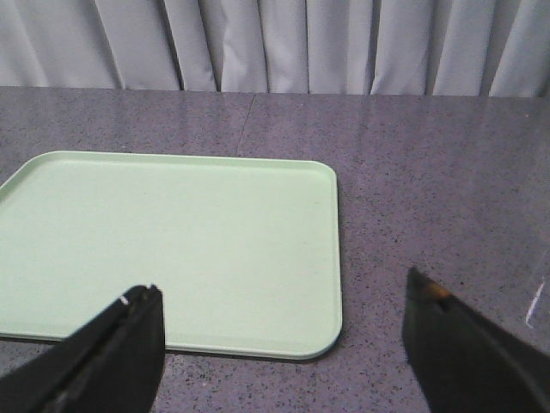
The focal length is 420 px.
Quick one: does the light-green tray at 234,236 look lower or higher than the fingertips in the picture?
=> higher
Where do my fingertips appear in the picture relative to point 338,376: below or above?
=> above
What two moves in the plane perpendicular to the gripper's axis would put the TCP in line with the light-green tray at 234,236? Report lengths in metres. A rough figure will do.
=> left: 0.04 and down: 0.11
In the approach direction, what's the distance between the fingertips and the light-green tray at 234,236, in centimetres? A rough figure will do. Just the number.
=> 28
